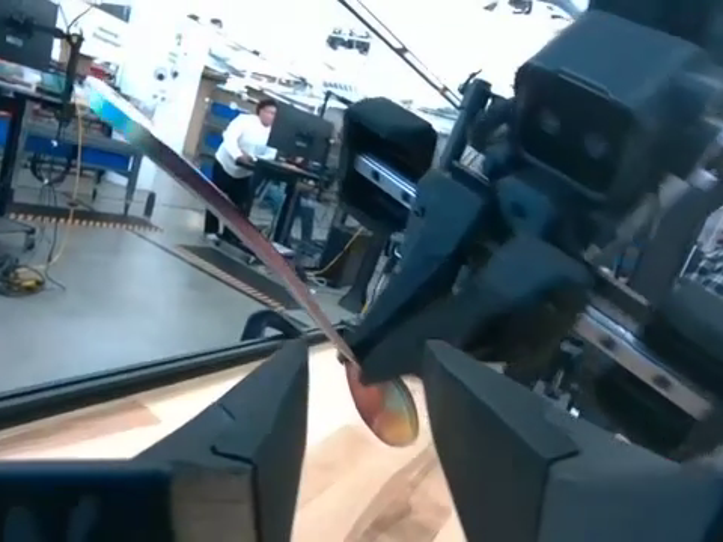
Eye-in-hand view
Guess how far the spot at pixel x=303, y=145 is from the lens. Around 4551mm
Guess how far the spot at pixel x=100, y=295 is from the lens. Around 2661mm
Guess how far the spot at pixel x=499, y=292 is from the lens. Around 171mm
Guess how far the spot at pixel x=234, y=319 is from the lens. Around 3005mm
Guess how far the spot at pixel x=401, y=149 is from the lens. Around 217mm
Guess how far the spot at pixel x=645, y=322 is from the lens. Around 178mm
